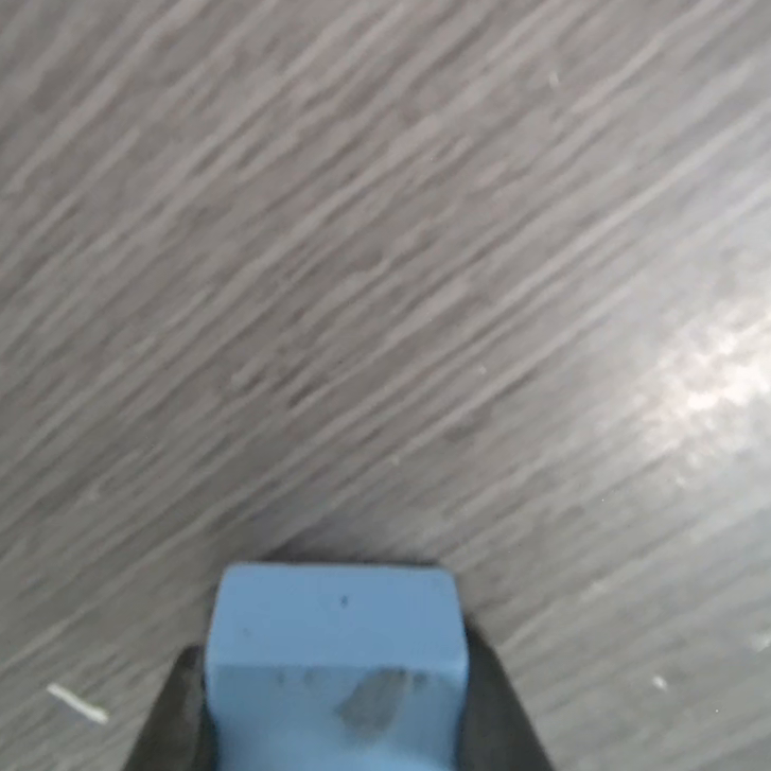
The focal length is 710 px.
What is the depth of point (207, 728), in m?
0.081
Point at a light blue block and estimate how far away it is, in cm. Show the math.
Position in the image: (336, 647)
Edge pixels: (218, 757), (454, 757)
Span in the image = 454 - 218 = 236 px
Actual span ≈ 2.6 cm
Distance from the camera = focal length * actual span / span in the image = 710 * 2.6 / 236 = 7.8 cm
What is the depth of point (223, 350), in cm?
8.3
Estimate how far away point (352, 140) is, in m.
0.073
